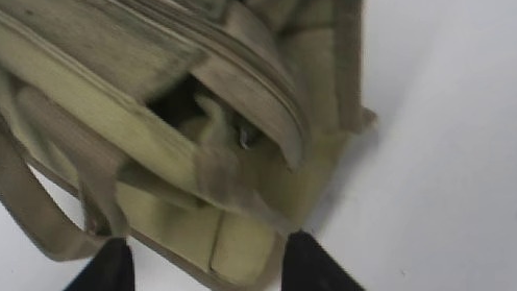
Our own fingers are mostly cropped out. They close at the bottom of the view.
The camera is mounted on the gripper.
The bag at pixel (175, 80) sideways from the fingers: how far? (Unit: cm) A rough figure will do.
1 cm left
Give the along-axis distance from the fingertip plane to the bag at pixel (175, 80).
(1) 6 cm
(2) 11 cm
(1) 6 cm
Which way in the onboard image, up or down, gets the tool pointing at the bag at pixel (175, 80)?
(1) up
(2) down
(1) up
